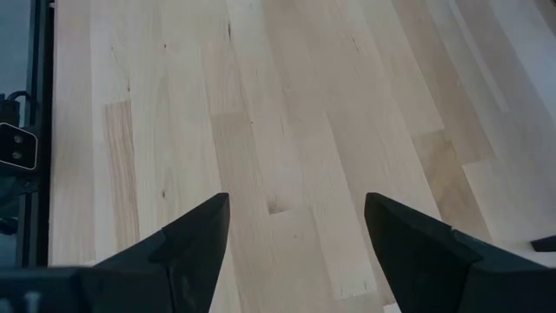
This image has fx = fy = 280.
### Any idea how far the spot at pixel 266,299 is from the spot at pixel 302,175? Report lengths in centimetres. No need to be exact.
14 cm

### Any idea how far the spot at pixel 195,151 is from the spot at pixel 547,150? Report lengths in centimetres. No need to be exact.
42 cm

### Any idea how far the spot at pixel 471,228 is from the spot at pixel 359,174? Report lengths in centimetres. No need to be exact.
13 cm

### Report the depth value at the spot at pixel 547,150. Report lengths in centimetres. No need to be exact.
34 cm

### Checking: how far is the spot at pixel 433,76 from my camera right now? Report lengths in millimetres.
365 mm

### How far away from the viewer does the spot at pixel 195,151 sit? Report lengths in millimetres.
333 mm

